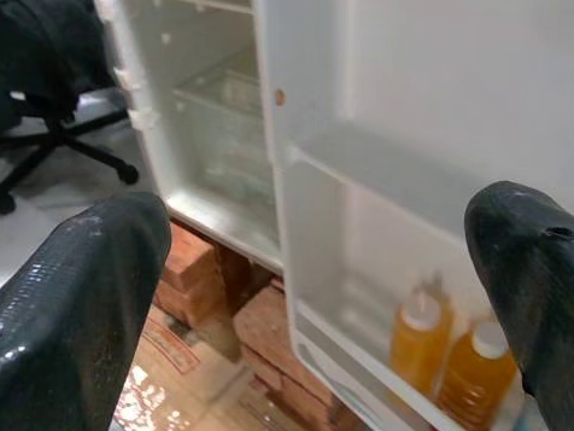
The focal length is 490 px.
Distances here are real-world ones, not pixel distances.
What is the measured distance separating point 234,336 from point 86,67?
72.0cm

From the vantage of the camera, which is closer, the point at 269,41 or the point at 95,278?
the point at 95,278

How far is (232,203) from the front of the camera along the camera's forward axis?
950 millimetres

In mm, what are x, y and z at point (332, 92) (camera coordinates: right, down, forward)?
(45, -124, 485)

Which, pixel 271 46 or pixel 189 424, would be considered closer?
pixel 271 46

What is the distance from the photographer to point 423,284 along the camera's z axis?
0.55 meters

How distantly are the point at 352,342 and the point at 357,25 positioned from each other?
349 mm

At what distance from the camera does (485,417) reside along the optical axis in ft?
1.63

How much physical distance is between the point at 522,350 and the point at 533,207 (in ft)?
0.08

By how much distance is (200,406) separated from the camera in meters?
0.92

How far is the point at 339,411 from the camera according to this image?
2.639 feet

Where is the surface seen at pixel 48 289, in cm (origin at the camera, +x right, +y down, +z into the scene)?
(-3.1, 0.9, 6.4)

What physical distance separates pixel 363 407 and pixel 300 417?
298 mm

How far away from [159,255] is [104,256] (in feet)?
0.08

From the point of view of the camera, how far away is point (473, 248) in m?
0.10

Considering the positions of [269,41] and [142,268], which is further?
[269,41]

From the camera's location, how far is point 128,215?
84 mm

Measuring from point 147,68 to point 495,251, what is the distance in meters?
0.81

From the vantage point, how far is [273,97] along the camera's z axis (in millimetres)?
445

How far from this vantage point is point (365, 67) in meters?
0.46

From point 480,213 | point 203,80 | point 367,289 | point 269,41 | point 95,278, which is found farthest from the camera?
point 203,80

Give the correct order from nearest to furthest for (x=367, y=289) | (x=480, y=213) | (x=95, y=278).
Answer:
(x=95, y=278), (x=480, y=213), (x=367, y=289)

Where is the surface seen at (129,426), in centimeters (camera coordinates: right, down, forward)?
(-28.4, 38.0, 90.7)
